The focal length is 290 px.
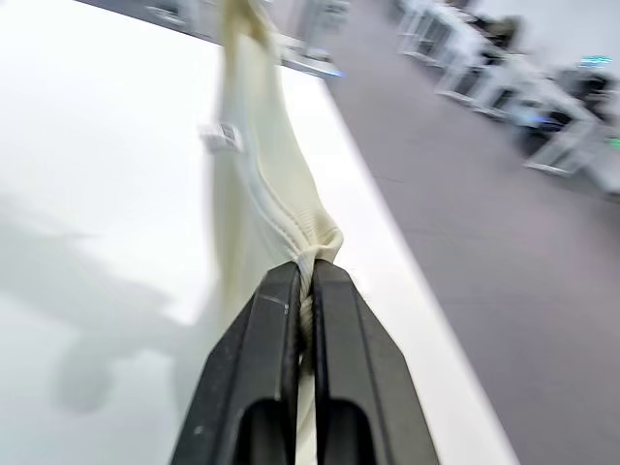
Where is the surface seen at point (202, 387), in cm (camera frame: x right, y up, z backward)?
(-2.1, -2.8, -6.0)

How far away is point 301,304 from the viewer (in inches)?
3.13

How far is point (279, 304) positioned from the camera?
70 millimetres

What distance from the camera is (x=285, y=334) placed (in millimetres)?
63

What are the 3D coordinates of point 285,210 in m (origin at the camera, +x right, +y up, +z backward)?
(-0.008, 0.013, -0.101)

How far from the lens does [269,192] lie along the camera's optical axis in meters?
0.104

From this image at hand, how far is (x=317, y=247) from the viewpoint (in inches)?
3.71

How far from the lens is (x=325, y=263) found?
87mm

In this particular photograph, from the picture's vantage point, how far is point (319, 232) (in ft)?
0.330

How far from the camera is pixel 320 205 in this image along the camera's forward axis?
109 millimetres

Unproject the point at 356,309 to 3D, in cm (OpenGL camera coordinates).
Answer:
(1.1, -1.5, -6.9)

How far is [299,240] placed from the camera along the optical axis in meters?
0.095
